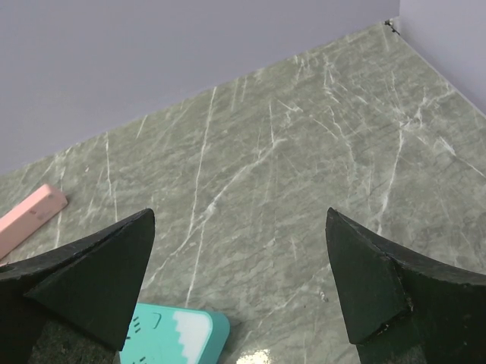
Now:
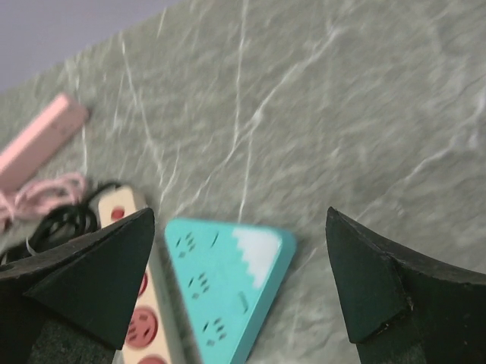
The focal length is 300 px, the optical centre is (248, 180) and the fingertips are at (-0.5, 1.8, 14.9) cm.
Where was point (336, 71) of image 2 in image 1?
[276, 173]
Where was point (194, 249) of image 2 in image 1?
[140, 331]
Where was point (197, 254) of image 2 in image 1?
[142, 336]
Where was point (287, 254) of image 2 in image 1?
[220, 337]
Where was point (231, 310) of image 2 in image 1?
out of view
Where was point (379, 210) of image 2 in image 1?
[305, 295]
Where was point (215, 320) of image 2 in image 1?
out of view
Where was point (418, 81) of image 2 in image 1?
[338, 183]
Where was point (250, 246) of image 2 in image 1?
[186, 329]
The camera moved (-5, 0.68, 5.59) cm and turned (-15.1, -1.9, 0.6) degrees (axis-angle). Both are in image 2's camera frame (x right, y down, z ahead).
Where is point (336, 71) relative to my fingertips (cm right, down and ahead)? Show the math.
Match in image 1: (276, 173)
Lens distortion: small
With the camera's turn undone = (276, 173) rotated by (15.1, 1.9, -0.6) degrees = (287, 91)
Disparity in x = 287 - 336 = -49 px
Pixels from centre = 287 - 248 = 39 px
Depth = (focal length · move right - pixels from centre · move ahead) / disparity = (300 · (-5) - 39 · 5.59) / (-49) = (-1500 - 218.01) / (-49) = -1718.01 / (-49) = 35.1 cm
Right of the camera ≈ 10.4 cm
Down from the camera ≈ -12.9 cm
From the fingertips = (right, down, depth) - fingertips = (10.4, -12.9, 35.1) - (-0.5, 1.8, 14.9) = (10.9, -14.7, 20.2) cm
Would closing now pinch that exact spot? no
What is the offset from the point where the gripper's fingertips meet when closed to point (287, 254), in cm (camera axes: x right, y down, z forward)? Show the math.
Match in image 1: (220, 337)
Lens distortion: small
With the camera's turn undone = (220, 337) rotated by (15.1, 1.9, -0.6) degrees = (233, 247)
Disparity in x = 233 - 287 = -54 px
Pixels from centre = 233 - 248 = -15 px
Depth = (focal length · move right - pixels from centre · move ahead) / disparity = (300 · (-5) - (-15) · 5.59) / (-54) = (-1500 - (-83.85)) / (-54) = -1416.15 / (-54) = 26.2 cm
Right of the camera = (x - centre x) · depth / focal length = (287 - 248) · 26.2 / 300 = 3.4 cm
Down from the camera = (y - centre y) · depth / focal length = (254 - 180) · 26.2 / 300 = 6.5 cm
From the fingertips = (right, down, depth) - fingertips = (3.4, 6.5, 26.2) - (-0.5, 1.8, 14.9) = (3.9, 4.7, 11.3) cm
Would closing now pinch that exact spot? no
